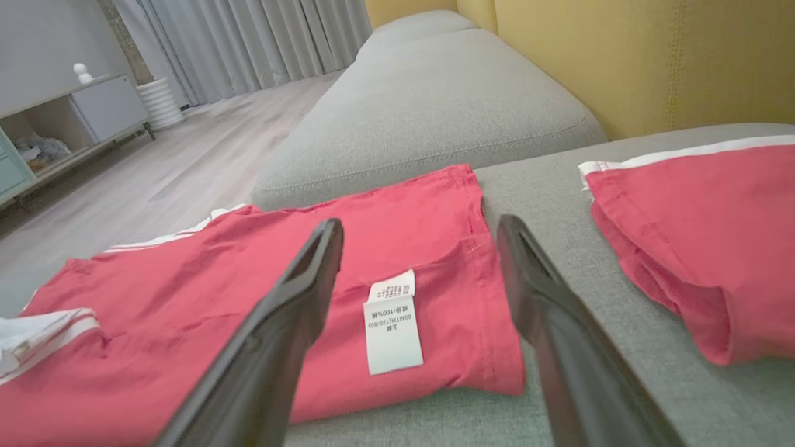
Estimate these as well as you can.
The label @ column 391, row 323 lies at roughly 19.2 centimetres from the camera.
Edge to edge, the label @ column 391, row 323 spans 2.6 centimetres.
